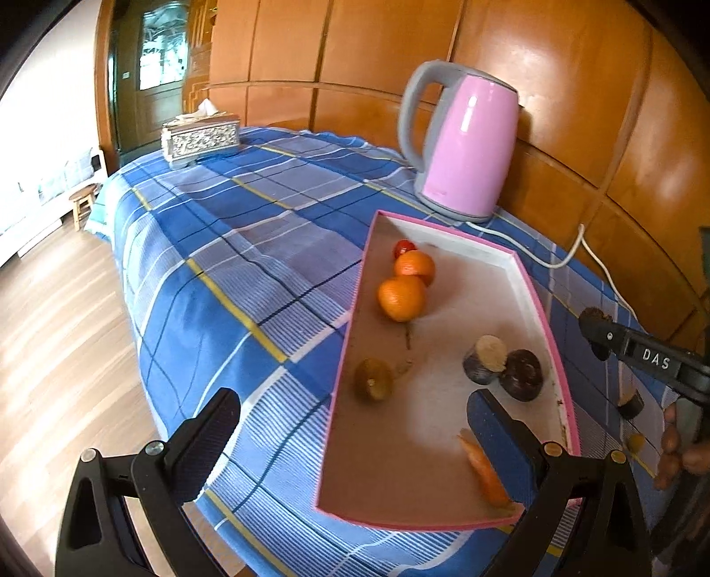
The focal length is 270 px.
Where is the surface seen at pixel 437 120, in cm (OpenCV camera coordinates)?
(12.5, -28.1, 32.0)

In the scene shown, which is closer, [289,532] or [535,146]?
[289,532]

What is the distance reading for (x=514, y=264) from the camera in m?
0.297

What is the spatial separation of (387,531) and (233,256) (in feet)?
0.907

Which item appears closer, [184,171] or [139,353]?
[139,353]

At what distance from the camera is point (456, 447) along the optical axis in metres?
0.161

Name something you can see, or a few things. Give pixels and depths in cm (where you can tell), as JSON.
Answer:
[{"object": "pink tray", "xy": [443, 348], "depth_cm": 21.9}, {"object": "brownish fruit", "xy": [373, 380], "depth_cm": 16.6}, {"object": "small red fruit", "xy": [403, 247]}, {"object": "cut stub", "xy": [484, 360], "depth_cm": 18.7}, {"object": "tissue box", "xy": [200, 139], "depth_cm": 42.1}, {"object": "carrot", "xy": [483, 471], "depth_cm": 13.9}]

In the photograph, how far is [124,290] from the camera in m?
0.290

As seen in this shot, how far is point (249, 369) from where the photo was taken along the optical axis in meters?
0.187

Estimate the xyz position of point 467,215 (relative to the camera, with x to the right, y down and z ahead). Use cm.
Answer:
(18.1, -15.0, 38.7)

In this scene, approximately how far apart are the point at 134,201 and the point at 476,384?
0.559m

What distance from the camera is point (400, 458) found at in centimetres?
15.3

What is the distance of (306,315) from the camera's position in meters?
0.222

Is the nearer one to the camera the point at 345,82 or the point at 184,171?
the point at 184,171

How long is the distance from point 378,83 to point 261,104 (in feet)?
1.643

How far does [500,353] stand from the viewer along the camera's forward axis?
0.192 metres

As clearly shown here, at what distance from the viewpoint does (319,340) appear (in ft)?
0.680

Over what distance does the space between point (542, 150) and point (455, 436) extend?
1.803 ft
